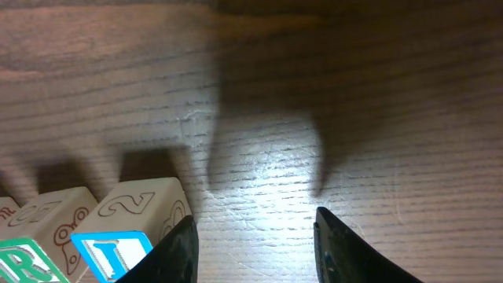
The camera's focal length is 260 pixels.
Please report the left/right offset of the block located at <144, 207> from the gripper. 3.8cm left.
